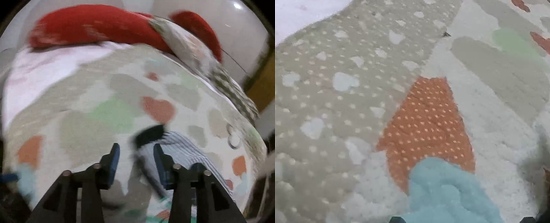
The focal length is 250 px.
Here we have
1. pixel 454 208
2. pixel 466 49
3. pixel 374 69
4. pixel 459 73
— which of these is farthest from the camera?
pixel 466 49

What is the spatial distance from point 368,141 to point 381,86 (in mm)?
45

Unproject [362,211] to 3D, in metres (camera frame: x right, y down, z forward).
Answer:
(-0.027, 0.049, 0.117)

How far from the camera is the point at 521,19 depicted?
37.1 cm

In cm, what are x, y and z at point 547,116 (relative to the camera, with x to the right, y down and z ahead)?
(14.0, 0.2, 23.1)

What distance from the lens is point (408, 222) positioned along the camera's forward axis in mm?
124

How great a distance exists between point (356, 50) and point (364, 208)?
116 millimetres

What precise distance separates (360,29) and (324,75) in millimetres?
70

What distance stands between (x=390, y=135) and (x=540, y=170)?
13.1 centimetres

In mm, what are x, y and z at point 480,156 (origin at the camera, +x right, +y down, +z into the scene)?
(48, 31, 168)

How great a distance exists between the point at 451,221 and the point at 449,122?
7.0 cm

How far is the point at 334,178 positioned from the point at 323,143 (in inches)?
0.77

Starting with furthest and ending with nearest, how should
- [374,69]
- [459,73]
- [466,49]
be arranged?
[466,49] → [459,73] → [374,69]

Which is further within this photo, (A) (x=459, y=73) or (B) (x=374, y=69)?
(A) (x=459, y=73)

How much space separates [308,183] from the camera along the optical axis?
11.6cm

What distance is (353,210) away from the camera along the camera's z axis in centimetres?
11.6

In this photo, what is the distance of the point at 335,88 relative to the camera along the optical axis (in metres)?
0.147

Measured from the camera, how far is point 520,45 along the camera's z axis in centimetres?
30.6

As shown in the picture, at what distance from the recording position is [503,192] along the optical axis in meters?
0.157

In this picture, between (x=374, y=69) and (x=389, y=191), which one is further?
(x=374, y=69)

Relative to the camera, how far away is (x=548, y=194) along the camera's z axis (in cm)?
17.1

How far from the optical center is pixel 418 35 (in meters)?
0.234

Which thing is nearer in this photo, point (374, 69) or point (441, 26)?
point (374, 69)
